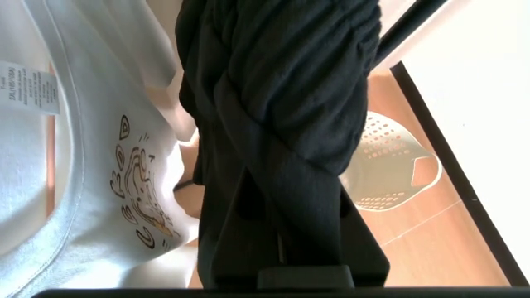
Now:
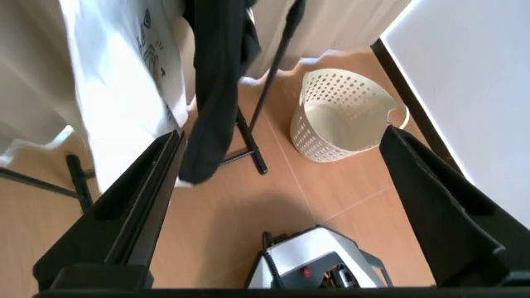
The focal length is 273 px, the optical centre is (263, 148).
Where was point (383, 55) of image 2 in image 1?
[405, 79]
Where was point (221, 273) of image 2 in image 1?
out of view
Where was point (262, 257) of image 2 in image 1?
out of view
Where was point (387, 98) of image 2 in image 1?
[415, 143]
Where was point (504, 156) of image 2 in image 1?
out of view
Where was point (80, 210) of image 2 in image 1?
hidden
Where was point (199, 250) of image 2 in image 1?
out of view
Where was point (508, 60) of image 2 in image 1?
out of view
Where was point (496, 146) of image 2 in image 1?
out of view
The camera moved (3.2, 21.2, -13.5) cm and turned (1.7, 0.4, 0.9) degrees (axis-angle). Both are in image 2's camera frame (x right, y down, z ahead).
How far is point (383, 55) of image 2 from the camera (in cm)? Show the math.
In image 1: (405, 79)
Lens distortion: small
With the camera's turn undone = (405, 79) rotated by (-1.7, -0.4, -0.9) degrees = (401, 86)
Disparity in y = 86 - 55 = 31 px
Pixels from centre = 86 - 148 = -62 px
Depth = (focal length * move down - pixels from centre * move ahead) / disparity = (273 * 21.2 - (-62) * (-13.5)) / 31 = (5787.6 - 837) / 31 = 4950.6 / 31 = 159.7 cm
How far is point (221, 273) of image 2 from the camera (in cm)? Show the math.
In image 1: out of view, so can't triangulate
Depth by eye ~ 107.1 cm
